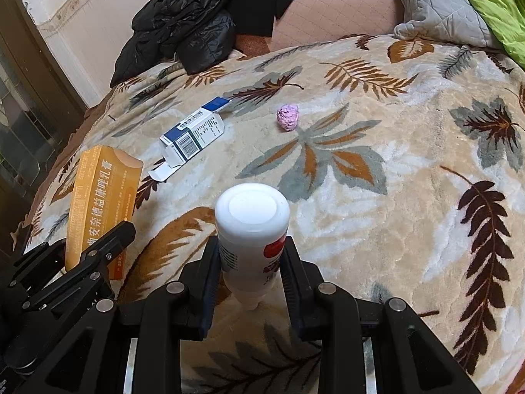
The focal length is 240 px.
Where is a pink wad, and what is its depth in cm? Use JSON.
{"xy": [287, 117], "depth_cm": 27.3}
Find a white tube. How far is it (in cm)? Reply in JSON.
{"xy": [252, 235], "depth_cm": 8.4}
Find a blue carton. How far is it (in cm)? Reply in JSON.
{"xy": [194, 135], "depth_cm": 30.5}
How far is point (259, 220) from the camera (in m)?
0.087
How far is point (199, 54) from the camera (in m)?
0.529
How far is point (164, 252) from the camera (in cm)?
21.7
